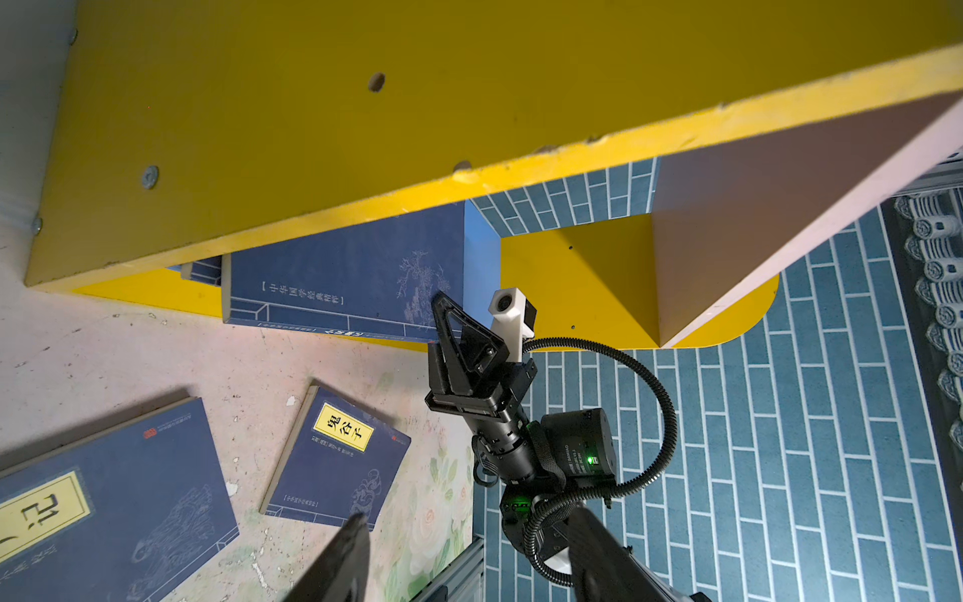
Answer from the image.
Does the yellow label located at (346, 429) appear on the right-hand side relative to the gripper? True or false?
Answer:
False.
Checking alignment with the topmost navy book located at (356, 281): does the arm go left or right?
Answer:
Left.
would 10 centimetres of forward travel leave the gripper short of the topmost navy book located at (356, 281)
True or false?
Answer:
True.
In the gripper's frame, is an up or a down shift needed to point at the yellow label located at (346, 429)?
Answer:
Down.
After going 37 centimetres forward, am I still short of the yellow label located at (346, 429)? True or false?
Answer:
False.
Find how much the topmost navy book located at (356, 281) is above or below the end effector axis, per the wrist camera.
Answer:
Up: 1.4 centimetres.
